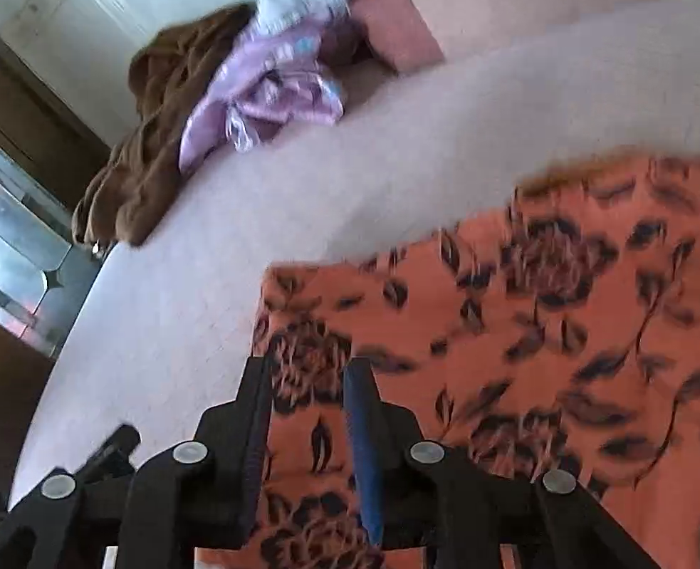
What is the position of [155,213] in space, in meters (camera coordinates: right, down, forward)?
(-0.297, -0.107, 0.626)

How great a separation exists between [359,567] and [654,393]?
0.167 m

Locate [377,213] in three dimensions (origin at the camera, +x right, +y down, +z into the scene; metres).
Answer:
(0.026, -0.063, 0.396)

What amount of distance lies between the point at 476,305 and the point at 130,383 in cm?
37.5

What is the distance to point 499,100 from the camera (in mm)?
402

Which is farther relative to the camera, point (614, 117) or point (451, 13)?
point (451, 13)

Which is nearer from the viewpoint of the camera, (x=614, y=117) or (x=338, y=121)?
(x=614, y=117)

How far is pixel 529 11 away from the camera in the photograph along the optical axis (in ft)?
1.445

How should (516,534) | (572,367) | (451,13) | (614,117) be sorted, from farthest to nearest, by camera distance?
(451,13)
(614,117)
(572,367)
(516,534)

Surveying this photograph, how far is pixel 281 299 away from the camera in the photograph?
0.332 meters

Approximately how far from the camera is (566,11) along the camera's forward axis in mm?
424

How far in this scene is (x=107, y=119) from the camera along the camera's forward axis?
1.034 meters

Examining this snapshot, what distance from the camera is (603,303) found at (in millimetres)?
216

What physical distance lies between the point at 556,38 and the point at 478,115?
6.56 inches

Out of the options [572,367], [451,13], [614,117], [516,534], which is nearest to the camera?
[516,534]

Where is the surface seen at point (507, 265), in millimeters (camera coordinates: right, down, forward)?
(101, -11, 271)

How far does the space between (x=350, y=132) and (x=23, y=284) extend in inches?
33.10

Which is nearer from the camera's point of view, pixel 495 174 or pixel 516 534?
pixel 516 534

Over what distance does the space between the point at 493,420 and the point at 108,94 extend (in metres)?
1.227

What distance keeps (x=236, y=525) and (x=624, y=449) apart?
17.8 centimetres

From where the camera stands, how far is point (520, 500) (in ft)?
0.237

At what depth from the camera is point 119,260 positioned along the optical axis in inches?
25.74

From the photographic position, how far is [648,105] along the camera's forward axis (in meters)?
0.294
